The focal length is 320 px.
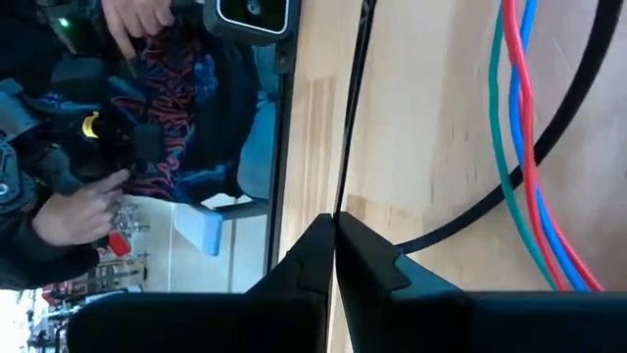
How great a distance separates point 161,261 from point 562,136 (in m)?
2.234

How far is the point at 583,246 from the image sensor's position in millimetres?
81

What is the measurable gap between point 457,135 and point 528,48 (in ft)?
0.104

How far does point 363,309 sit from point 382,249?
14 mm

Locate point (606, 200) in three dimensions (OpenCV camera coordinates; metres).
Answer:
(0.072, 0.006, 0.077)

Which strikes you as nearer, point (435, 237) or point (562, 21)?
point (562, 21)

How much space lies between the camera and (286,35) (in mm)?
195

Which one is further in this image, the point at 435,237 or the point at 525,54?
the point at 435,237

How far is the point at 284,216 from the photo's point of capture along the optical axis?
0.663ft

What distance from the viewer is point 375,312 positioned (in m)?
0.063

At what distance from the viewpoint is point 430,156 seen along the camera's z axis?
0.117 meters

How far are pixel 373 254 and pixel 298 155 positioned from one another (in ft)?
0.395

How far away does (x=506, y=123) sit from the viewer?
0.311 feet

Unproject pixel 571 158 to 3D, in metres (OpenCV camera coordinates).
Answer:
(0.068, -0.005, 0.082)

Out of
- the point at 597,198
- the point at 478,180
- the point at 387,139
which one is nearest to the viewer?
the point at 597,198

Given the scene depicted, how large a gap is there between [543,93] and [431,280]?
65 mm

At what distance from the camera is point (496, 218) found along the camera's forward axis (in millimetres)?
99

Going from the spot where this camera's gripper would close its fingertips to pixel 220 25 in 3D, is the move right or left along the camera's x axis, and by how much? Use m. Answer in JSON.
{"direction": "left", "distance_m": 0.067}

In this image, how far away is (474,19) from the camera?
0.338ft

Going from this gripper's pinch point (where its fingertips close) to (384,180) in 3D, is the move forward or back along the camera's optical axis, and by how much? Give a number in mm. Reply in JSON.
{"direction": "forward", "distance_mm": 27}

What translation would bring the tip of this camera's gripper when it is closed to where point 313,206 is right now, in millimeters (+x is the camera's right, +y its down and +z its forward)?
(-11, -2, 69)

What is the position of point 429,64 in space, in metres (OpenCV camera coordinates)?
(0.043, -0.041, 0.116)

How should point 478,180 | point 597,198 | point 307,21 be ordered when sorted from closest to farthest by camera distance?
point 597,198 → point 478,180 → point 307,21

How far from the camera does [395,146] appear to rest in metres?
0.130

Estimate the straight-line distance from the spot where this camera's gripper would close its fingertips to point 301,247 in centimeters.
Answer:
3.5

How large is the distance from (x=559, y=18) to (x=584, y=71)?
17 millimetres

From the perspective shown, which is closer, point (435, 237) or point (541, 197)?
point (541, 197)
